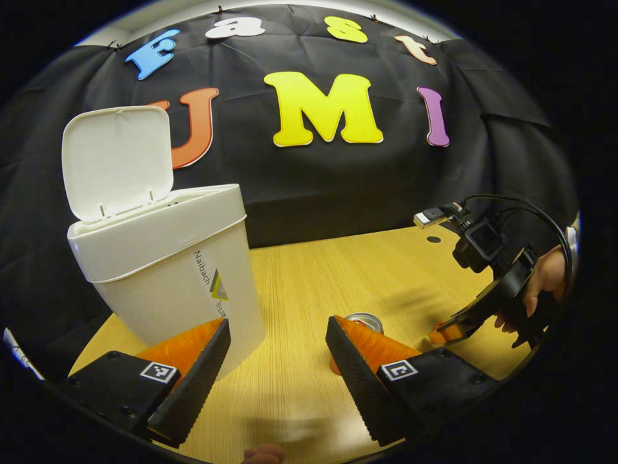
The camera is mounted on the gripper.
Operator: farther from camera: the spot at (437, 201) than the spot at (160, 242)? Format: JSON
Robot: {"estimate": true}
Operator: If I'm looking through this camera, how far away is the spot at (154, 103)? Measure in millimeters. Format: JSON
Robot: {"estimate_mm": 382}
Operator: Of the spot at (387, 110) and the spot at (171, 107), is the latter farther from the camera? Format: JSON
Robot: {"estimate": false}
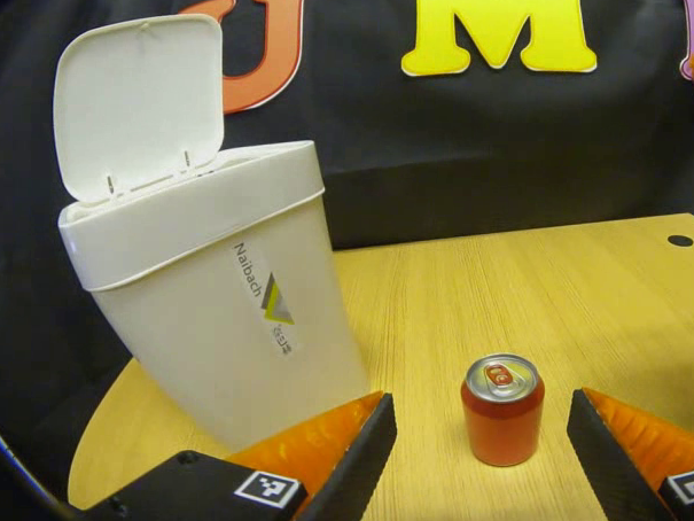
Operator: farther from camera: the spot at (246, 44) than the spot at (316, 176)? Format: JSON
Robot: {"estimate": true}
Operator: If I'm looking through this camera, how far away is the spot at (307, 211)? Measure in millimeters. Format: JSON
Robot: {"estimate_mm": 271}
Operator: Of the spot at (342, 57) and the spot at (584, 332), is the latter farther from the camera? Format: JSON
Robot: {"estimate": false}
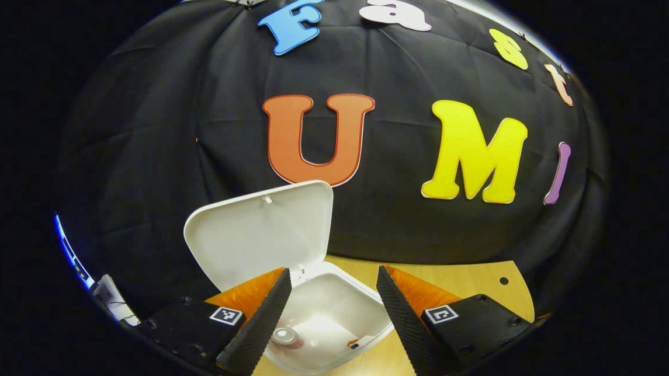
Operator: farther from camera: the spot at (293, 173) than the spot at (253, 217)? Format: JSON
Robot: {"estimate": true}
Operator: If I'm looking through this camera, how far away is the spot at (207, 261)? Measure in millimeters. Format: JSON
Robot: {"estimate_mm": 143}
